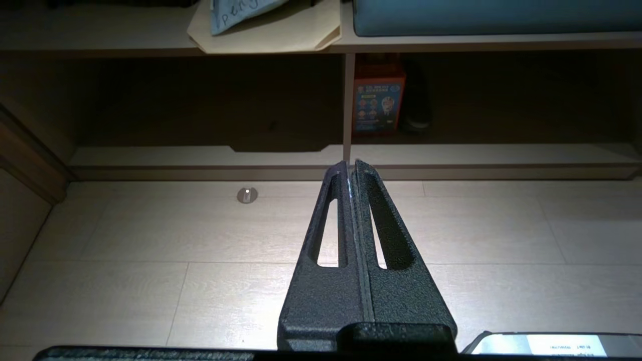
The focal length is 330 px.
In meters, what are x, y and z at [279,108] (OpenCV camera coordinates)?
(-0.133, -0.234, 1.014)

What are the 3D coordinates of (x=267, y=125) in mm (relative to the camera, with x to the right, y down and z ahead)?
(-164, -173, 976)

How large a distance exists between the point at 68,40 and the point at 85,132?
0.41 metres

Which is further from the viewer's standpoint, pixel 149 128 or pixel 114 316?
pixel 149 128

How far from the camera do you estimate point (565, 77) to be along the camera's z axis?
1049 mm

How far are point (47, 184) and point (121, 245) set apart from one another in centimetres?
28.5

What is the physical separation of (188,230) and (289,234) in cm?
26.9

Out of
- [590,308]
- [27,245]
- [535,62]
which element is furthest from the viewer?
[535,62]

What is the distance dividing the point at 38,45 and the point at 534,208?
1195 millimetres

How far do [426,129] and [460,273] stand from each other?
1.293ft

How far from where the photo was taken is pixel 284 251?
0.82 m

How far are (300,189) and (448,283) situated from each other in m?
0.45

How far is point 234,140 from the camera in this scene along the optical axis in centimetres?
94.9

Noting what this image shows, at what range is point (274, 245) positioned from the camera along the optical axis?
834mm

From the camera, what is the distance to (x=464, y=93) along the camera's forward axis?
102.5cm

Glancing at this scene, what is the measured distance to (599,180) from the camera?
0.91m

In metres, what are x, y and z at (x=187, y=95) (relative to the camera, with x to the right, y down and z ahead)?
(-0.435, -0.285, 1.057)

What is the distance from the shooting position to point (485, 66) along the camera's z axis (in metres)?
1.09

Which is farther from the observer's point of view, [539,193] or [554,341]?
[539,193]

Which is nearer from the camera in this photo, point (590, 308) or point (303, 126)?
point (590, 308)

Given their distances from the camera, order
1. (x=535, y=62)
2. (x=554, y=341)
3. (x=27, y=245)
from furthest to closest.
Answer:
(x=535, y=62)
(x=27, y=245)
(x=554, y=341)

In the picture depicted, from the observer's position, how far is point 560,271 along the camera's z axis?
30.33 inches

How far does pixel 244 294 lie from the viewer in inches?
30.11
